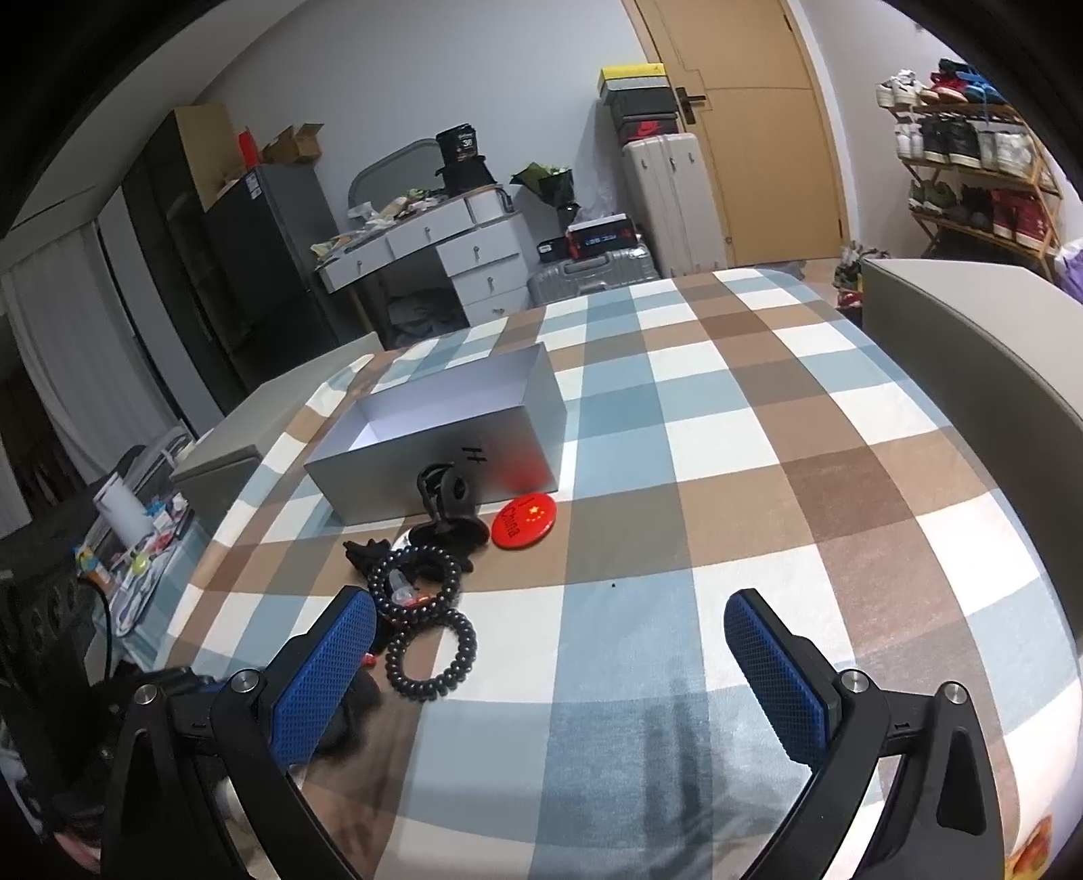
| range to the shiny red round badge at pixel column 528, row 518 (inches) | 9.5 |
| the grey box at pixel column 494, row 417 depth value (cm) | 22.9 |
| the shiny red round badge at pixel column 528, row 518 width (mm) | 42 |
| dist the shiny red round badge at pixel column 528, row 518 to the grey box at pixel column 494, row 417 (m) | 0.061 |
